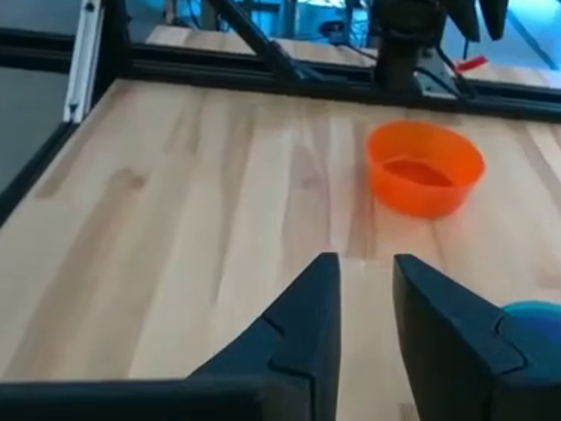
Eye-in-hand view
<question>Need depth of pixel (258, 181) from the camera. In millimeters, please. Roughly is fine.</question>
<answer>498 mm</answer>
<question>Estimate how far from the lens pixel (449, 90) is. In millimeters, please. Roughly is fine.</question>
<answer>637 mm</answer>
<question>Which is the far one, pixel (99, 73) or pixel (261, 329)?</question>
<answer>Pixel (99, 73)</answer>
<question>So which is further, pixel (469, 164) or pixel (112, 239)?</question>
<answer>Pixel (469, 164)</answer>
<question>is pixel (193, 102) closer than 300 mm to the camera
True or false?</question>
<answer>False</answer>
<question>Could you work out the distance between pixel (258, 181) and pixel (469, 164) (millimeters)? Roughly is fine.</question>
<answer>220 mm</answer>
